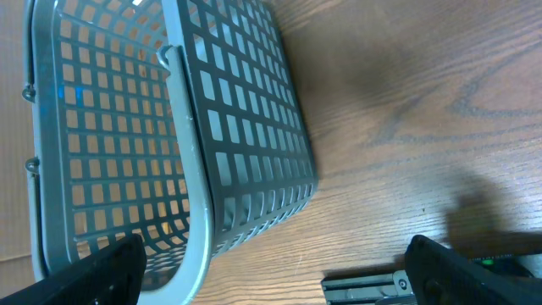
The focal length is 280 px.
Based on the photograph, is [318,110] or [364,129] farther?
[318,110]

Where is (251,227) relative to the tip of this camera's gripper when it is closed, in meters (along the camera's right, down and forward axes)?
(-0.016, 0.025, 0.122)

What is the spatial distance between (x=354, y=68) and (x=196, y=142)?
0.30m

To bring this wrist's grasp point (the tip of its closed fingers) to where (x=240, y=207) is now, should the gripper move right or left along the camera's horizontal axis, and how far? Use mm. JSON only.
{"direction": "left", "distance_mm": 23}

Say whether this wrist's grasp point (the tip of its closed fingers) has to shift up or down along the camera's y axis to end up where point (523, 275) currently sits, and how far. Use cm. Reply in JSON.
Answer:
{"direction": "down", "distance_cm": 8.6}

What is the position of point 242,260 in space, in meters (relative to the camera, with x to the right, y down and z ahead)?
(-0.056, 0.196, 0.498)

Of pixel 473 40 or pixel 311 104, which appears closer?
pixel 473 40

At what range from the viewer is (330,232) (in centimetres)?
40.7

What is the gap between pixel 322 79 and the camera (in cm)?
42.4

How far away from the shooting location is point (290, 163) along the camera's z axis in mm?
324

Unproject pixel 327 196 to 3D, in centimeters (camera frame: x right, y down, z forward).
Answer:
(8.1, 6.6, 41.1)

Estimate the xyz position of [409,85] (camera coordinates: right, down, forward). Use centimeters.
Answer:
(17.6, -8.6, 35.4)

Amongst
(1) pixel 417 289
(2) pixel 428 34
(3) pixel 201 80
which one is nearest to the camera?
(1) pixel 417 289

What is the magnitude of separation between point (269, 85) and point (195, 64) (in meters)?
0.15

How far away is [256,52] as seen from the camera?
33.1 centimetres

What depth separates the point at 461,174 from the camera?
31.9cm

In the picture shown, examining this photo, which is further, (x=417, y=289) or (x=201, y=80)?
(x=201, y=80)

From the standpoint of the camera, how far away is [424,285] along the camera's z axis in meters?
0.08

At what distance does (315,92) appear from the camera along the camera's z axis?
1.409 feet

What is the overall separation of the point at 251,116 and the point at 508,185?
287mm

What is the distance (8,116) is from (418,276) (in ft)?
1.95

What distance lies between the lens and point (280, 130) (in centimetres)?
32.6

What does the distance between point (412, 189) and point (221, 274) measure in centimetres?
37.8

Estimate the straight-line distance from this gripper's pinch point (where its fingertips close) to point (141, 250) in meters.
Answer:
0.04

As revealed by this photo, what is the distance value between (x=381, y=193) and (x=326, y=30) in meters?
0.26

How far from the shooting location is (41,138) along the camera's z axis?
28.0 cm

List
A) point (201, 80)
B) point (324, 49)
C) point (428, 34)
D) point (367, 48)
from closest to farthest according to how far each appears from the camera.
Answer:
point (201, 80)
point (428, 34)
point (367, 48)
point (324, 49)
